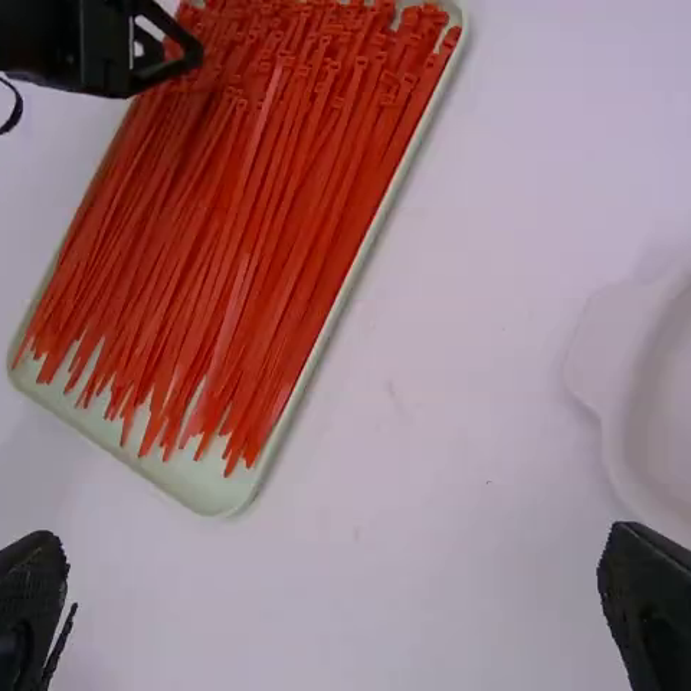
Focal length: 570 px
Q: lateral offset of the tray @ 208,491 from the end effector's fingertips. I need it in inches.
3.2 in left
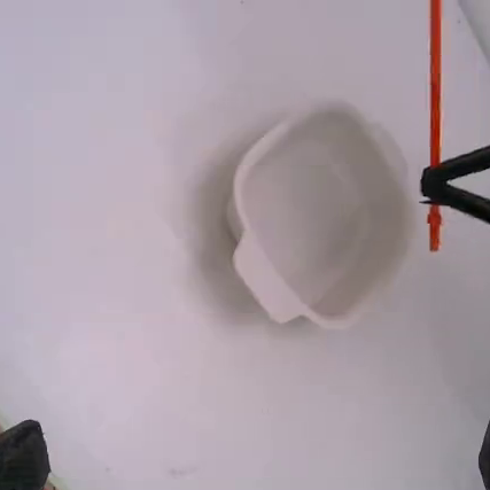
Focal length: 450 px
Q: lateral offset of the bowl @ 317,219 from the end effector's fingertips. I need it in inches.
1.8 in right
